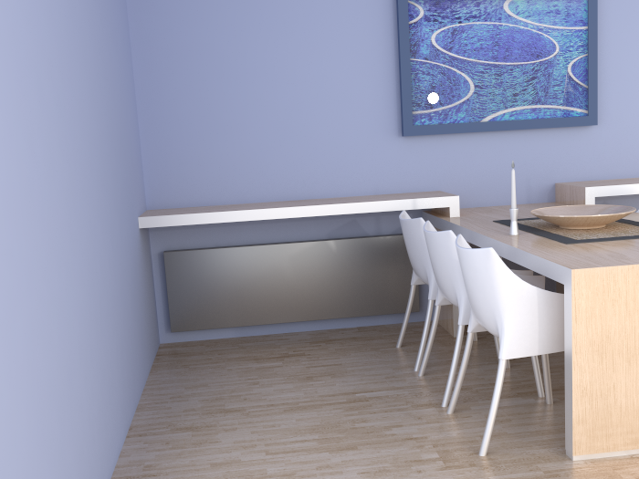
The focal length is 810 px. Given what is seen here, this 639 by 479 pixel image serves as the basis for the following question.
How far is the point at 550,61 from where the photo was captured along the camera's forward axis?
5040 mm

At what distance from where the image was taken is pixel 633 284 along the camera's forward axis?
286 cm

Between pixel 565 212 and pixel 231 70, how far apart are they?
7.03 ft

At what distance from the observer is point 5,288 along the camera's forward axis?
193 cm

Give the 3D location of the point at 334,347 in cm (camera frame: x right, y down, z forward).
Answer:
(9, 63, 473)

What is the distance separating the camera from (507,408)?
352 cm

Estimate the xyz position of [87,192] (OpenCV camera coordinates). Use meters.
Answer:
(-0.87, -0.17, 3.07)

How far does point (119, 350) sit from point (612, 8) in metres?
3.70

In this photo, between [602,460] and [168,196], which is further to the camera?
[168,196]

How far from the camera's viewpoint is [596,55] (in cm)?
506

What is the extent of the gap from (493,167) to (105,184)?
103 inches

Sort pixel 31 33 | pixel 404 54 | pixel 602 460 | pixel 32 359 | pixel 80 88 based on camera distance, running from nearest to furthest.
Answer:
1. pixel 32 359
2. pixel 31 33
3. pixel 602 460
4. pixel 80 88
5. pixel 404 54

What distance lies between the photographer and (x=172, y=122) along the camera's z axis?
492cm

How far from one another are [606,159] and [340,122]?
5.74 feet

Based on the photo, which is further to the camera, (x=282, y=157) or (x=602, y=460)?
(x=282, y=157)

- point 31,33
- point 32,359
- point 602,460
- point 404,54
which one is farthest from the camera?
point 404,54

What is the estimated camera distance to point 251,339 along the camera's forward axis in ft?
16.5

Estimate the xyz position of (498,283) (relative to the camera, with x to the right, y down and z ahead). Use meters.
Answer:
(0.67, 0.16, 2.99)

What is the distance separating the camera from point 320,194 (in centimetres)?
506

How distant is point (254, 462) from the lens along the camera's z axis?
311 cm

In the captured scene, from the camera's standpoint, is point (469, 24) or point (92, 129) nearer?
point (92, 129)

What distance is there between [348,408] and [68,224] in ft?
5.19

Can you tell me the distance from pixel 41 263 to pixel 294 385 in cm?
199
